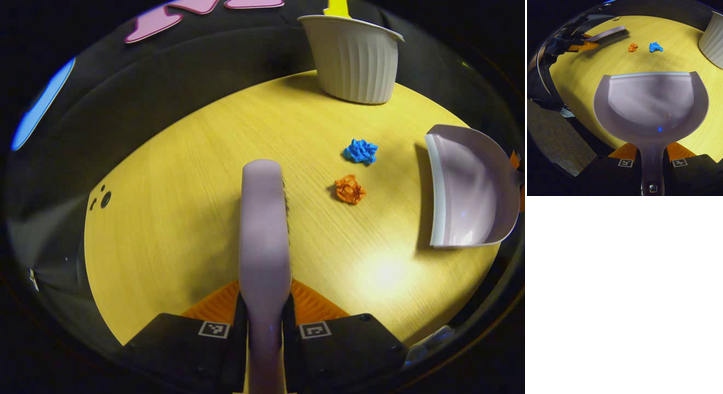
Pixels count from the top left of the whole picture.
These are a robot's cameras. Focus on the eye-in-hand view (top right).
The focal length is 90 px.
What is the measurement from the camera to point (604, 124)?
132 mm

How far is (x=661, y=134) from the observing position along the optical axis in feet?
0.416

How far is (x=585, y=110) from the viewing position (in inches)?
9.63

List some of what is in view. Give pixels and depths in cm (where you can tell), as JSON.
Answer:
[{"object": "dustpan", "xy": [651, 100], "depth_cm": 16.1}, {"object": "blue wad", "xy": [656, 47], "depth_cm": 19.6}, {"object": "orange wad", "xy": [632, 47], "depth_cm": 22.2}, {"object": "broom", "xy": [607, 35]}]

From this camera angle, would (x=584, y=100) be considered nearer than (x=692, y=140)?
No

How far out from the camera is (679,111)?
5.32 inches

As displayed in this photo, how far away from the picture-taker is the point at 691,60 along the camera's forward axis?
17.6cm

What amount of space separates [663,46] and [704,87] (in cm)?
20.4

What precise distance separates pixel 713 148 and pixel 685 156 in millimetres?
203

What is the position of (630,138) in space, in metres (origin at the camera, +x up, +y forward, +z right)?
(-0.071, 0.124, 0.005)

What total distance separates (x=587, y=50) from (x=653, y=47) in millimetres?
290

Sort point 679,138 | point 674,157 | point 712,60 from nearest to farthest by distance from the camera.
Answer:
point 674,157 < point 679,138 < point 712,60

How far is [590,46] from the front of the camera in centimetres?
22.8

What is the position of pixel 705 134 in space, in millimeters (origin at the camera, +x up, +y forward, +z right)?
(-110, 129, 195)

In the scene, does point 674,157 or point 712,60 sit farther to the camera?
point 712,60

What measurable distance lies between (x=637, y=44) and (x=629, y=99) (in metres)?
0.216

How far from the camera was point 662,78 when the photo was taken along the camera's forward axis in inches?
6.31

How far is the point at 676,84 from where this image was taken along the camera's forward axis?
0.149 m
